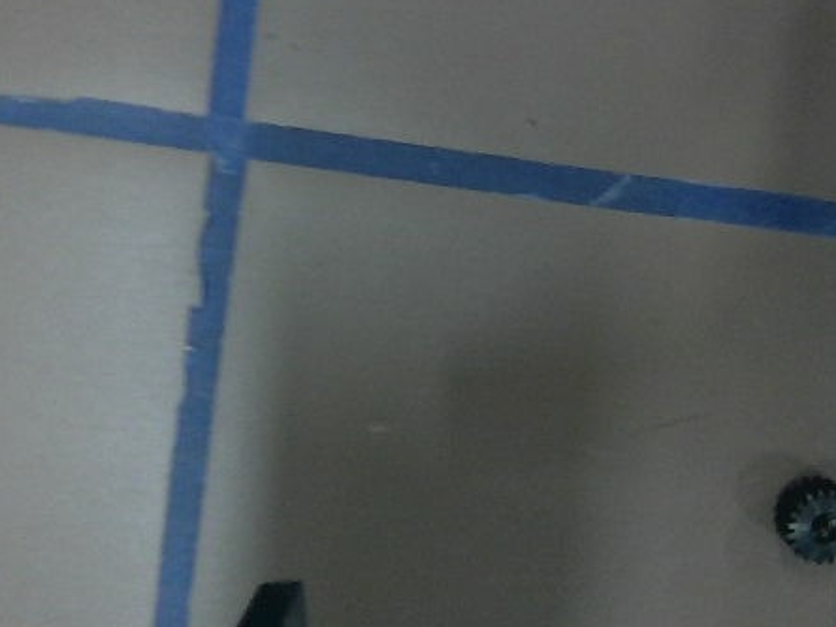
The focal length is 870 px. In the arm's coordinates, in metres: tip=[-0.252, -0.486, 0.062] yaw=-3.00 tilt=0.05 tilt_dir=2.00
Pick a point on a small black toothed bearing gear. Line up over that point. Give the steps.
Small black toothed bearing gear: at (818, 516)
Spot straight below the gripper: (542, 460)
Offset right in the image ≈ 0.074 m
Offset up in the image ≈ -0.016 m
Image right, in the arm's axes = (cos(yaw), sin(yaw)) = (cos(-3.00), sin(-3.00)) = (-0.990, -0.141)
Image up, in the arm's axes = (-sin(yaw), cos(yaw)) = (0.141, -0.990)
Move = offset right · image right + offset up · image up = 0.074 · (-0.990, -0.141) + (-0.016) · (0.141, -0.990) = (-0.076, 0.005) m
Target = tip + move = (-0.252, -0.486) + (-0.076, 0.005) = (-0.328, -0.481) m
Length of the move = √((-0.076)² + 0.005²) = 0.076 m
Lined up to begin with (within 0.02 m)? 0.076 ≥ 0.02, so no
